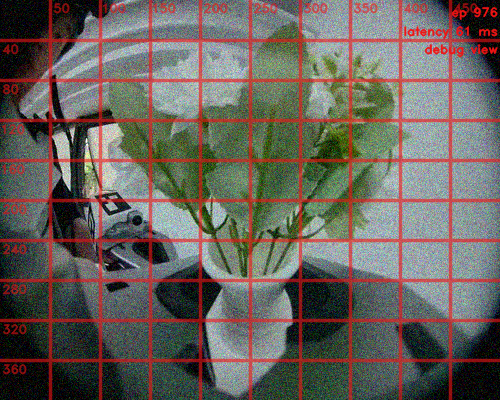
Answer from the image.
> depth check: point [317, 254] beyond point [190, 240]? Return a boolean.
False
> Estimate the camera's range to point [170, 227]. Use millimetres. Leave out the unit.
733
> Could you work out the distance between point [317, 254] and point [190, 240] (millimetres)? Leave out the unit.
740
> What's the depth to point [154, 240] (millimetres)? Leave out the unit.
151
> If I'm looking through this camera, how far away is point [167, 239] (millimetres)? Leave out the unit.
175
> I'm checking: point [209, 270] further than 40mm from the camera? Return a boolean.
True
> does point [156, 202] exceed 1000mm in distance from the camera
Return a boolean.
False
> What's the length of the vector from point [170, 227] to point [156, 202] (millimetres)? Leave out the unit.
199
